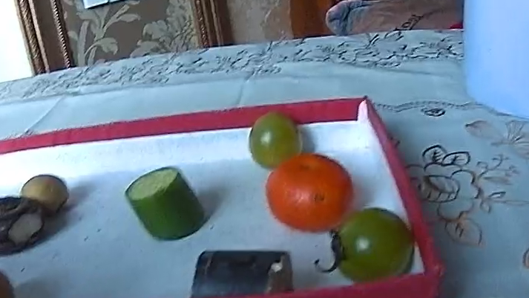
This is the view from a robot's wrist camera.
[request] In this image, would the round orange mandarin be right or left of the short green cucumber-like cylinder? Format: JSON
[reply] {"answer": "right"}
[request] Is the short green cucumber-like cylinder narrow enough to fit between gripper fingers that open to 4.3cm? Format: JSON
[reply] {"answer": true}
